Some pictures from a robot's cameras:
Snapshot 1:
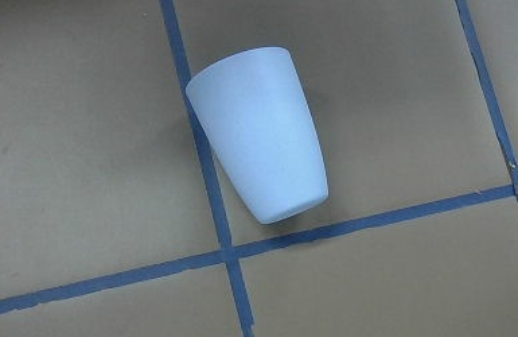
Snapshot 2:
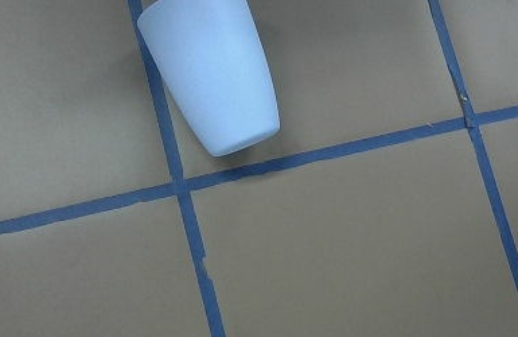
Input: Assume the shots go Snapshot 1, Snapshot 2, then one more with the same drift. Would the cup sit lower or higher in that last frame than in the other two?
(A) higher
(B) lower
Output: A
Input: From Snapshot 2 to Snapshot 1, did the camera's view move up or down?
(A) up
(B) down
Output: A
